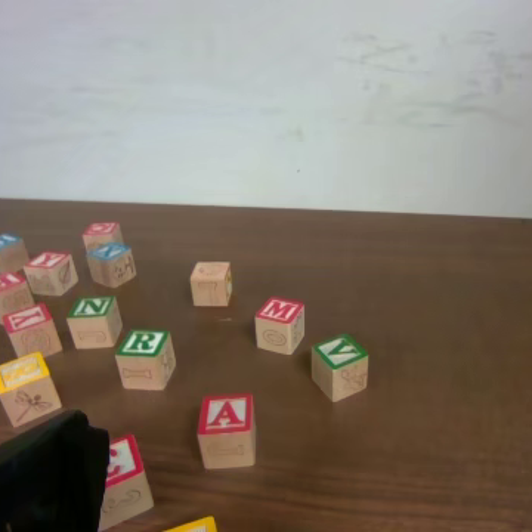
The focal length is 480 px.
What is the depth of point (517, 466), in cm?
28.8
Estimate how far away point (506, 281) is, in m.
0.48
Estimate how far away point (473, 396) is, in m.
0.34
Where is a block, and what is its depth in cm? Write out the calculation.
Position in the image: (22, 379)
Opposite edges: (14, 361), (37, 417)
Apparent span = √((37 − 14)² + (417 − 361)²) = 61 px
Real span ≈ 4.0 cm
Distance from the camera = focal length × real span / apparent span = 480 × 4.0 / 61 = 31.5 cm
